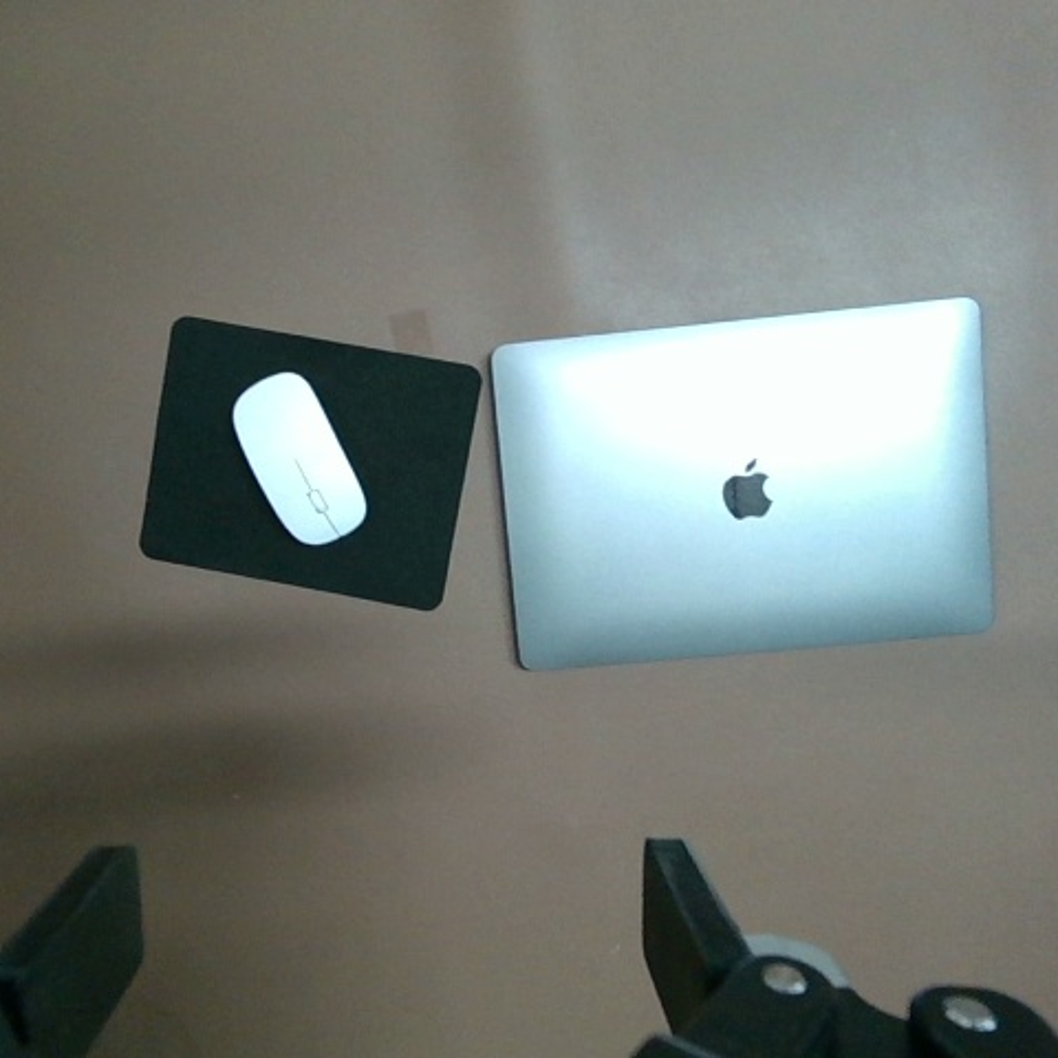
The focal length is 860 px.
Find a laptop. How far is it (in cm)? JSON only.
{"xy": [743, 486], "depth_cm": 53.9}
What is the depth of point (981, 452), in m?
0.53
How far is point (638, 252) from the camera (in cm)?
53.7
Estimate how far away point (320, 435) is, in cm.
53.7
